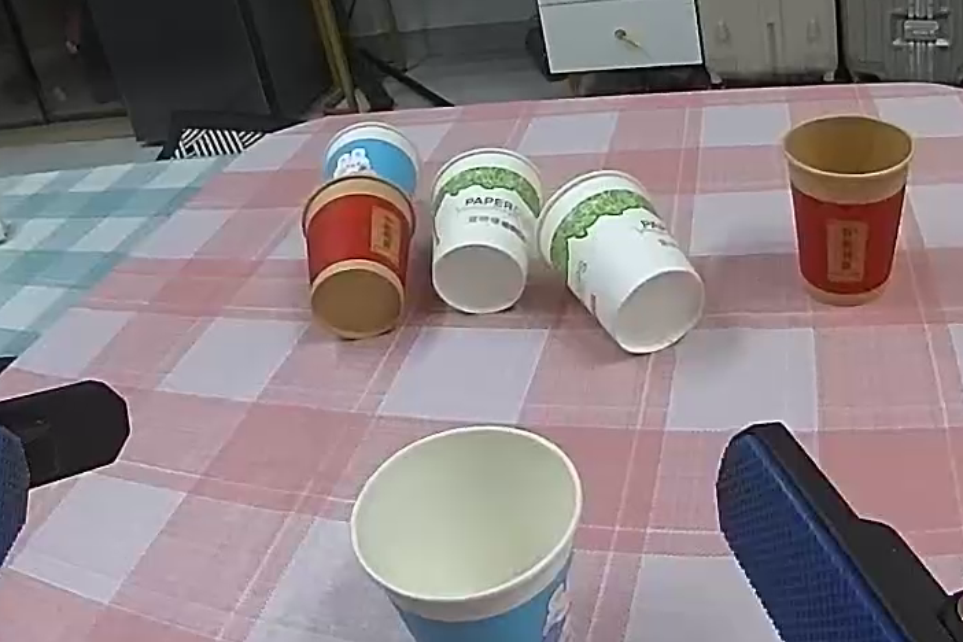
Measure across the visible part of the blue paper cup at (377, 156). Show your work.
Actual size: about 6.6 cm
Edges: (329, 145), (419, 167)
Size in the image = sqrt((419 - 329)^2 + (167 - 145)^2) = 93 px
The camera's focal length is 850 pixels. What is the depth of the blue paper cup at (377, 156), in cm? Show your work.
Depth = focal length * actual size / size in the image = 850 * 6.6 / 93 = 60.3 cm
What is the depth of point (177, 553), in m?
0.38
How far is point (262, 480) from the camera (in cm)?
41.0
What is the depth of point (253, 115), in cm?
223.8
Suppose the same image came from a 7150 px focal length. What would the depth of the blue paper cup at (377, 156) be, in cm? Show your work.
Depth = focal length * actual size / size in the image = 7150 * 6.6 / 93 = 507.4 cm
